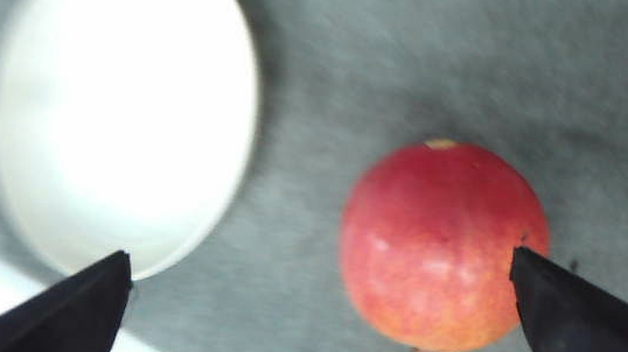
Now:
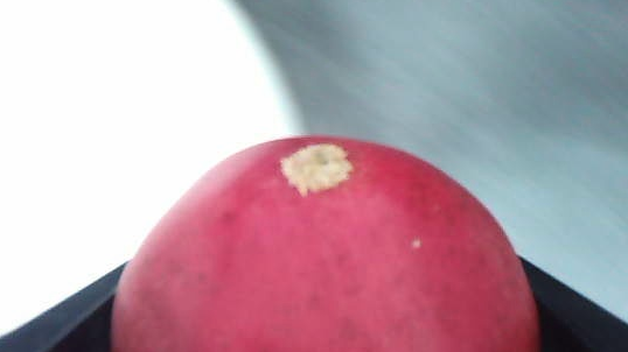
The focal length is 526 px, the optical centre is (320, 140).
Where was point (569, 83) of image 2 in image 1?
[421, 15]
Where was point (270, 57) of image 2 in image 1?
[249, 30]
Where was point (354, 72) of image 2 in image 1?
[297, 31]
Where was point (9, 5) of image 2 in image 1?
[109, 22]
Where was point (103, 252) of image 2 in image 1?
[143, 177]
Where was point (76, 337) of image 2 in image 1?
on the gripper
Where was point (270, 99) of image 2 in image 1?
[242, 44]
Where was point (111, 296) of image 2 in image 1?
on the gripper
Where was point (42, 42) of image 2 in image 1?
[124, 41]
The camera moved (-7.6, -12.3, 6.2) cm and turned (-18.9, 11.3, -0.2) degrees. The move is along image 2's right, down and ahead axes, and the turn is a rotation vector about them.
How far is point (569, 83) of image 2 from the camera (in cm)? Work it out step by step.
Same point in image 1: (421, 15)
Lens distortion: small
With the camera's turn undone = (421, 15) rotated by (18.9, -11.3, 0.2) degrees = (323, -187)
Disparity in y = -187 - 83 = -270 px
Pixels from centre = -187 - 140 = -327 px
Depth = (focal length × move down - pixels from centre × move ahead) / disparity = (526 × (-12.3) - (-327) × 6.2) / (-270) = (-6469.8 - (-2027.4)) / (-270) = -4442.4 / (-270) = 16.5 cm
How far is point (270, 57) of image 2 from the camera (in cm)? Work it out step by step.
Same point in image 1: (249, 30)
Lens distortion: small
With the camera's turn undone = (249, 30) rotated by (18.9, -11.3, 0.2) degrees = (120, -186)
Disparity in y = -186 - 57 = -243 px
Pixels from centre = -186 - 140 = -326 px
Depth = (focal length × move down - pixels from centre × move ahead) / disparity = (526 × (-12.3) - (-326) × 6.2) / (-243) = (-6469.8 - (-2021.2)) / (-243) = -4448.6 / (-243) = 18.3 cm
